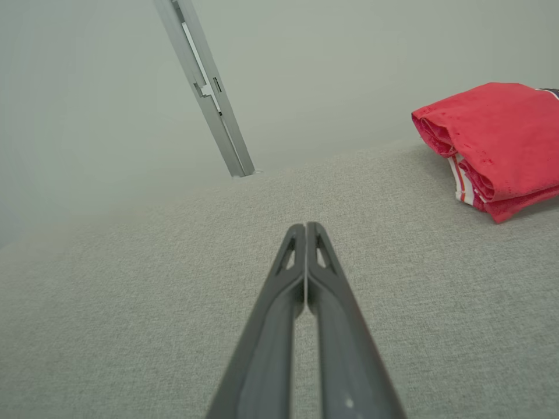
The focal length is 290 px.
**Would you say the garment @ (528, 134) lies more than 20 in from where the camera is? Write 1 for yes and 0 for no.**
0

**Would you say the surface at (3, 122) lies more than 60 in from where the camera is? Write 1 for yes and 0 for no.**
0

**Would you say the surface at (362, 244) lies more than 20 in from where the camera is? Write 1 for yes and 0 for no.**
0

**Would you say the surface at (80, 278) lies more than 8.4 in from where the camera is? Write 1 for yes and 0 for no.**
1

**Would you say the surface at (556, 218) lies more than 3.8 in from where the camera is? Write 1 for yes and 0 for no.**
1

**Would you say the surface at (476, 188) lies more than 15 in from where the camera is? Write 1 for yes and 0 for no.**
0

